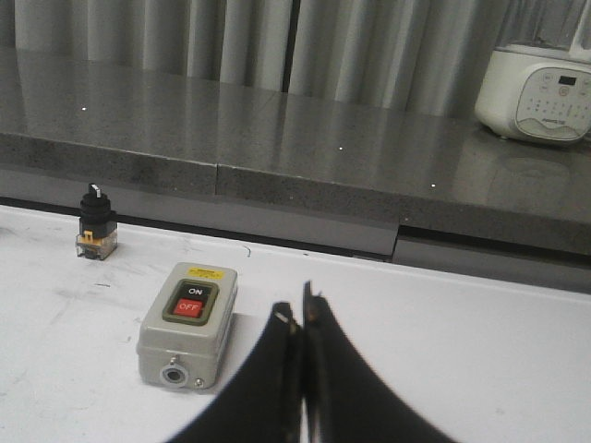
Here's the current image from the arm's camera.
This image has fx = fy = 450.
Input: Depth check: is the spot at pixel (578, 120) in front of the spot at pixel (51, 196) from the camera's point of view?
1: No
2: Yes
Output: 1: No
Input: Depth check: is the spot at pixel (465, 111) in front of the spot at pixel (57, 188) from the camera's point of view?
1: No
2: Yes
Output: 1: No
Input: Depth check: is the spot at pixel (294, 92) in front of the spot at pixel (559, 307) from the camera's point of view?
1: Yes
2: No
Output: 2: No
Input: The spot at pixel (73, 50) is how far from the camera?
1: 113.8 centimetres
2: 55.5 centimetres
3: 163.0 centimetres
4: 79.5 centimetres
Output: 1: 113.8 centimetres
